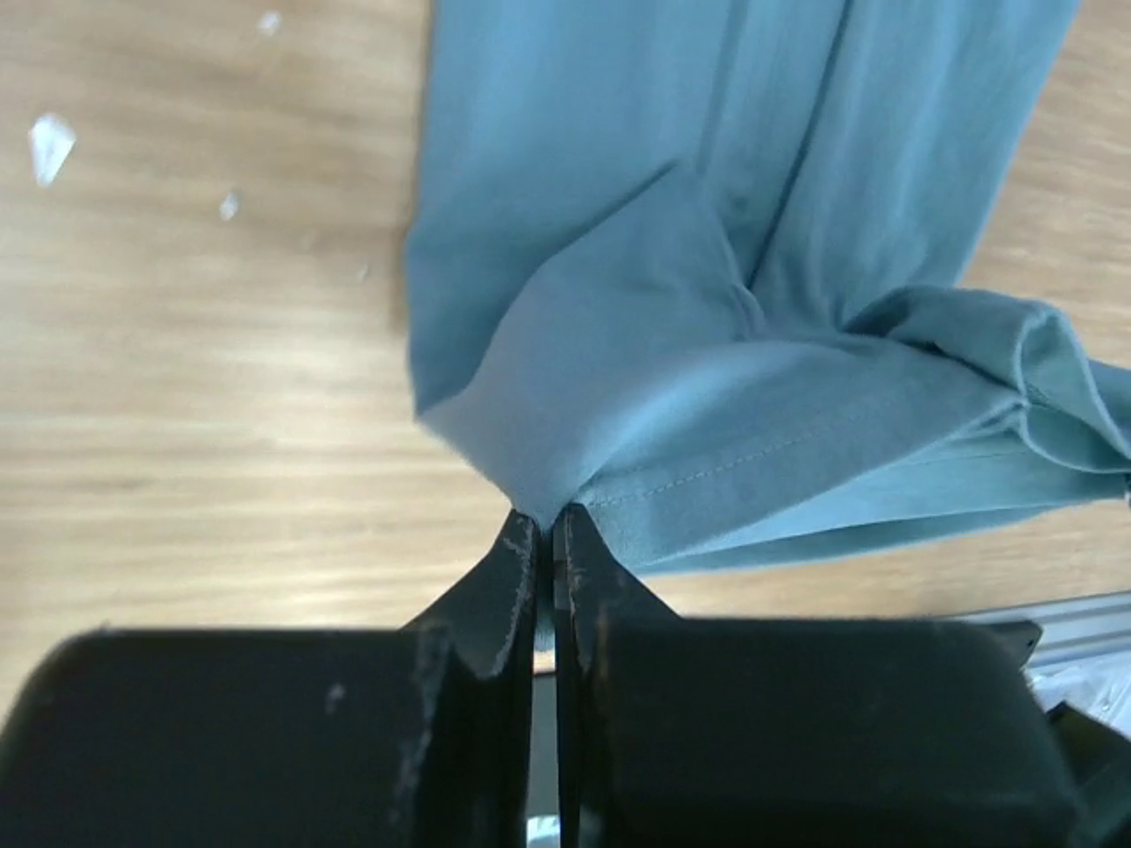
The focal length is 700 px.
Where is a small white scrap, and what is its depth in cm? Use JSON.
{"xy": [53, 140], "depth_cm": 19.3}
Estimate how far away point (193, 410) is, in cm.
23.8
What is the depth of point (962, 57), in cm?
28.3
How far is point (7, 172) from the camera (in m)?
0.193
